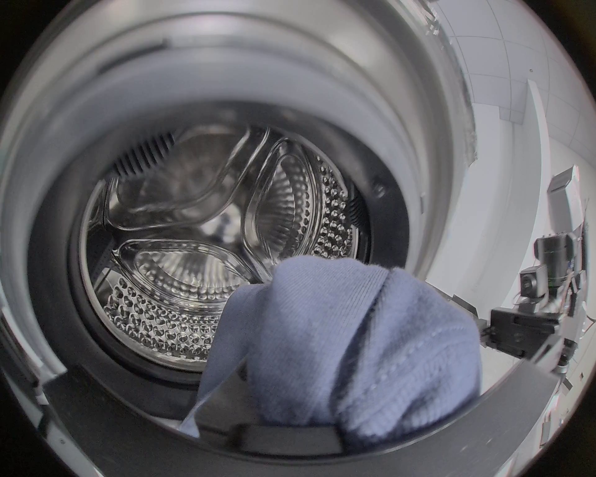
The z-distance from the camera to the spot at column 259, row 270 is 42.2cm.
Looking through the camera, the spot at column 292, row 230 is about 44.2cm away.
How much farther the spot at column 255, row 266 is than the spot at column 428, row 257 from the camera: 21.0cm.
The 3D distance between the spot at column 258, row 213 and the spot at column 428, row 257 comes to 34.5cm.
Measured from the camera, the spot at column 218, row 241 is 34.7cm away.
